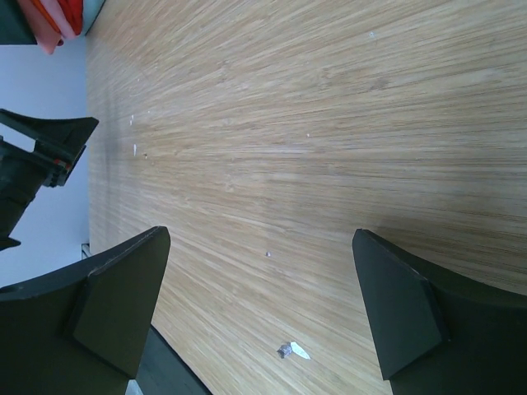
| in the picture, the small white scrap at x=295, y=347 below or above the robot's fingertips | below |
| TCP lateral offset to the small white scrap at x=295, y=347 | 2.2 cm right |
